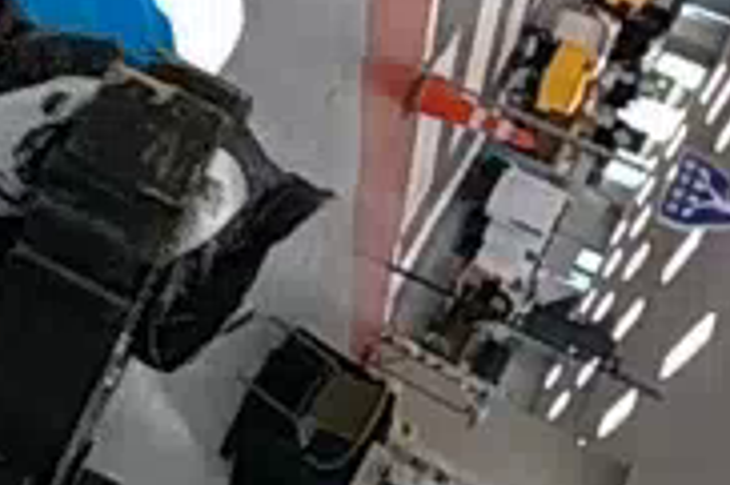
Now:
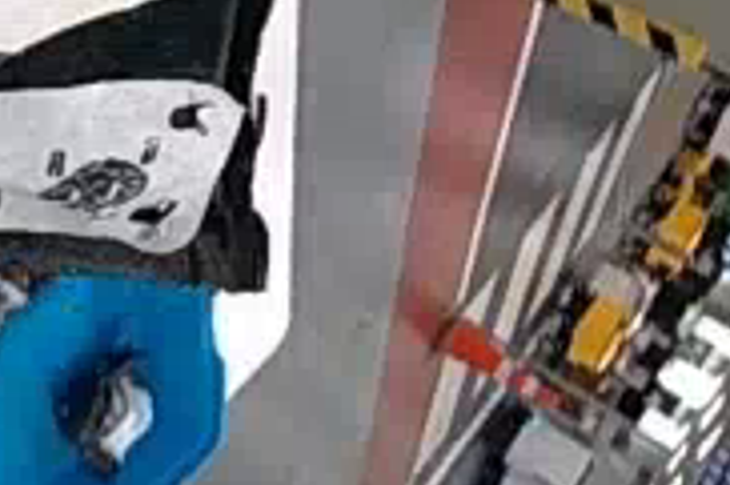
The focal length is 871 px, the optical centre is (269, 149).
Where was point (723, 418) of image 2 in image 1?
[687, 145]
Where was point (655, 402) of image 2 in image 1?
[624, 140]
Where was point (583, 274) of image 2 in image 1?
[545, 24]
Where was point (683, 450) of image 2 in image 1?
[651, 182]
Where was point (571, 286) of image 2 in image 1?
[535, 37]
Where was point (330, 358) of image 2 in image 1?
[307, 129]
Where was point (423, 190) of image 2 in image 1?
out of view
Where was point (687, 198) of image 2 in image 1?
out of view
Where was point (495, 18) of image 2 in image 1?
out of view
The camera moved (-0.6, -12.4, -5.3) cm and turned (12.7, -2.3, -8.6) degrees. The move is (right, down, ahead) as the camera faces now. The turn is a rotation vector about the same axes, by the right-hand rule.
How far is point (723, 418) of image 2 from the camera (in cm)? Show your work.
Match in image 1: (687, 145)
Lens distortion: small
With the camera's turn undone = (687, 145) rotated by (-12.7, 2.3, 8.6) degrees = (726, 412)
Disparity in y = 412 - 418 = -6 px, too small to triangulate
Estimated depth: about 837.6 cm
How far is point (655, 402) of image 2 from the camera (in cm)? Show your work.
Match in image 1: (624, 140)
Lens distortion: small
With the camera's turn undone = (624, 140) rotated by (-12.7, 2.3, 8.6) degrees = (659, 396)
Disparity in y = 396 - 402 = -6 px, too small to triangulate
Estimated depth: about 862.8 cm
